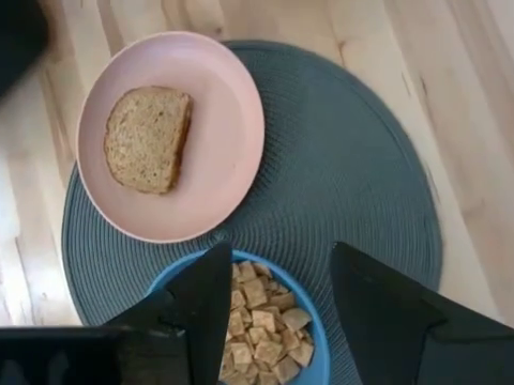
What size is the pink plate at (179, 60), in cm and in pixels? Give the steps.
Physical size ≈ 19.4 cm
Opposite edges: (170, 32), (170, 241)
Size in pixels = 241 - 32 = 209 px
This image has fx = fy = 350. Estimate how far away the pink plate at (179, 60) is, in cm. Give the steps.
Distance = focal length * physical size / size in pixels = 350 * 19.4 / 209 = 32.5 cm
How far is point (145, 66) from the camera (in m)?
0.339
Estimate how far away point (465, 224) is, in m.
0.270
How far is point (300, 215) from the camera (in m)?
0.308
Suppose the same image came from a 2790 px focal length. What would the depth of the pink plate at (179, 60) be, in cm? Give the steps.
Distance = focal length * physical size / size in pixels = 2790 * 19.4 / 209 = 259.0 cm
